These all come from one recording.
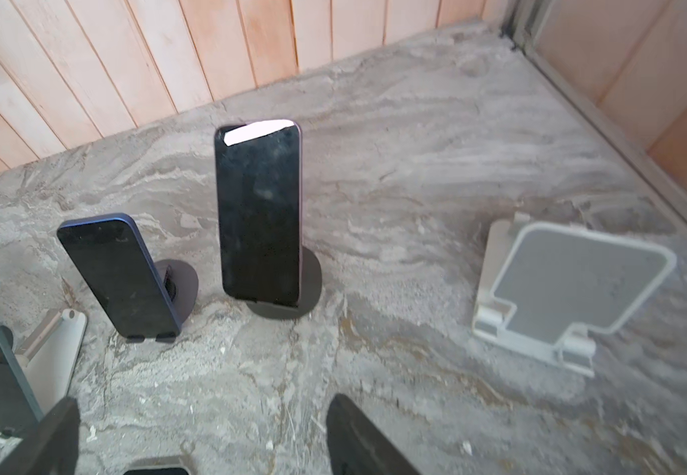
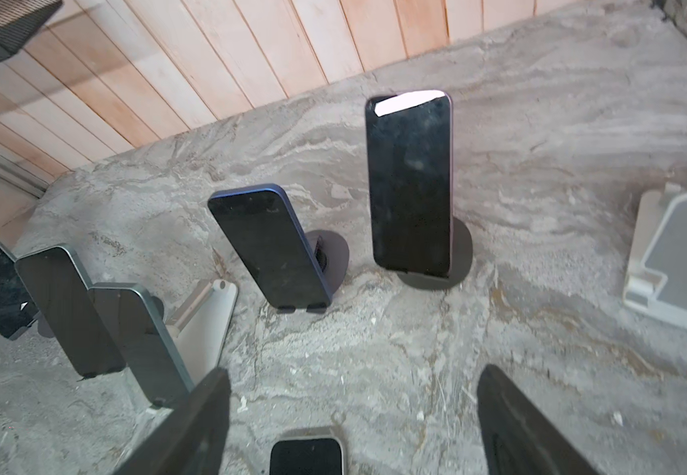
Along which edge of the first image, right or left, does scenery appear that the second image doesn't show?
Right

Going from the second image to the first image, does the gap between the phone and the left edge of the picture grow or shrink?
Shrink

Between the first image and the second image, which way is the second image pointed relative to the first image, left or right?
Left

